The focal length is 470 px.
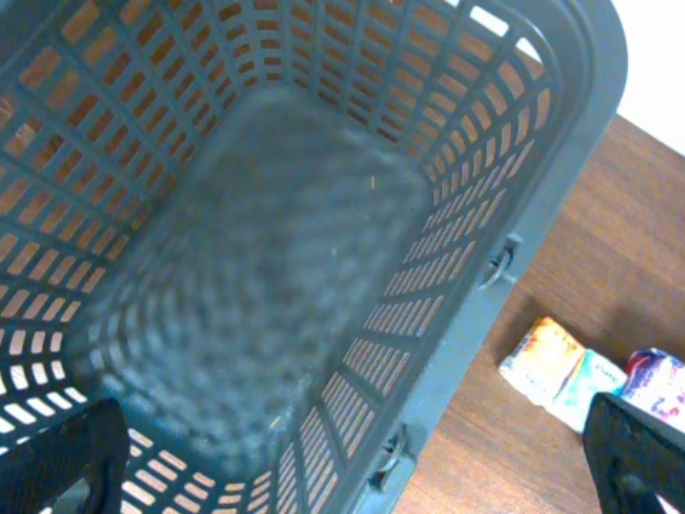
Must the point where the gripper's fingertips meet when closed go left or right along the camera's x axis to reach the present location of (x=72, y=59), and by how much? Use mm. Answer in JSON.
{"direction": "left", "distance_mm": 163}

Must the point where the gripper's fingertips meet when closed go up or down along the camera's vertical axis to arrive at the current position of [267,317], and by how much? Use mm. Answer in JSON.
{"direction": "down", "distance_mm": 26}

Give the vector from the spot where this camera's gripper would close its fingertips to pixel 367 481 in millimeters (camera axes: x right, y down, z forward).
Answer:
(8, 62, 101)

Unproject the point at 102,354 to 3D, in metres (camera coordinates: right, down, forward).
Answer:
(-0.232, 0.095, 0.455)

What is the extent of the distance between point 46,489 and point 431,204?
1.447ft

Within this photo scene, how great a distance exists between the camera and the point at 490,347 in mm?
488

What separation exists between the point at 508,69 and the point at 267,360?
12.99 inches

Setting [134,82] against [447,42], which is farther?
[134,82]

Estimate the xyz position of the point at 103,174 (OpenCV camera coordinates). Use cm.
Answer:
(-18.9, -6.5, 37.3)

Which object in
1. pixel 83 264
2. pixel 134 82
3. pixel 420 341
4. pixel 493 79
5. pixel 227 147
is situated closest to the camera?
pixel 420 341

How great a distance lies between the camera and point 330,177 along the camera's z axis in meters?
0.490

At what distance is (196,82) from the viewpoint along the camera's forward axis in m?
0.411

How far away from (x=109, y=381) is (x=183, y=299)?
0.341 ft

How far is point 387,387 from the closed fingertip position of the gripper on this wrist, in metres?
0.159

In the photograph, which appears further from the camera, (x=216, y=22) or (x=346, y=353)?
(x=346, y=353)

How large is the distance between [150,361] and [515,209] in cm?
38.0

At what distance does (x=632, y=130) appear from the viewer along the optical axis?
1.772 ft

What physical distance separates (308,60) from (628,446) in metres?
0.440

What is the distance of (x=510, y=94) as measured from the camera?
30.5 centimetres

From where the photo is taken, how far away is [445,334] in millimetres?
211

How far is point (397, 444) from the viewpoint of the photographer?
0.655 feet

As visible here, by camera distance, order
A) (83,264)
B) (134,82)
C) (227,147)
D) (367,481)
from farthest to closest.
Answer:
(227,147) → (83,264) → (134,82) → (367,481)

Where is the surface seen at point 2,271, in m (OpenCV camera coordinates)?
(-0.236, 0.010, 0.328)

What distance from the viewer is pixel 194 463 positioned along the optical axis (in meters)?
0.440

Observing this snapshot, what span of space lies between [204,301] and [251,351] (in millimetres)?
68

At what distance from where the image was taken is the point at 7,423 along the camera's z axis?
34.3cm

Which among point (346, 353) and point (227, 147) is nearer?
point (346, 353)
